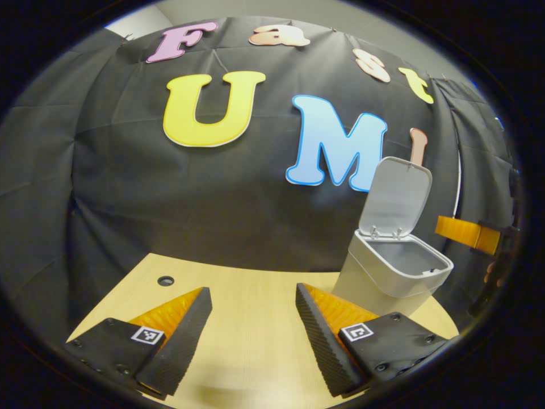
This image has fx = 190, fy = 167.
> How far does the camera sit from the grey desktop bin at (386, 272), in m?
Approx. 0.24 m.
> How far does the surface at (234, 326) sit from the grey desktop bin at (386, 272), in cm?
Approx. 38 cm.
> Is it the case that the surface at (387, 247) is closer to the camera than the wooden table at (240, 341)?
No.
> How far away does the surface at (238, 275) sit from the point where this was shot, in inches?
Approx. 24 in.
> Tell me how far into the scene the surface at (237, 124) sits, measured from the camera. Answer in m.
Approx. 0.50 m.
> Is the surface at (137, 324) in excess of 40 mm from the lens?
Yes.
